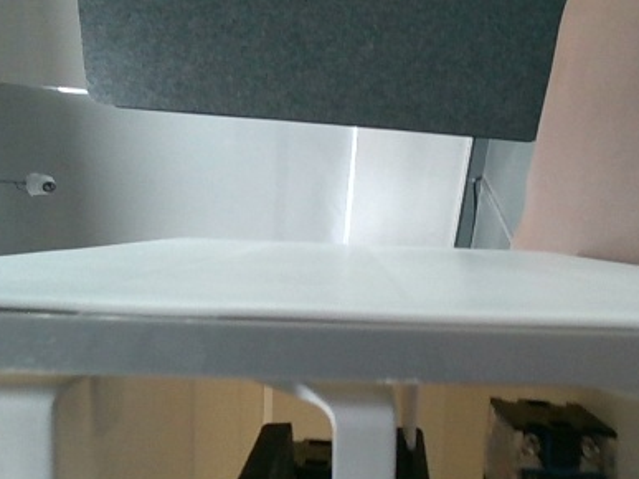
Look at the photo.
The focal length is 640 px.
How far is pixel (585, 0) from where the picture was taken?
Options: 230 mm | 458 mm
458 mm

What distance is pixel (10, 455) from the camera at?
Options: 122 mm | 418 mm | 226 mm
122 mm

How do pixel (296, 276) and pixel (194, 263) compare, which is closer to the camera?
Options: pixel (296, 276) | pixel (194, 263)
pixel (296, 276)

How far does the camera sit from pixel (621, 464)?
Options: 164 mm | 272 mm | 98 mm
164 mm

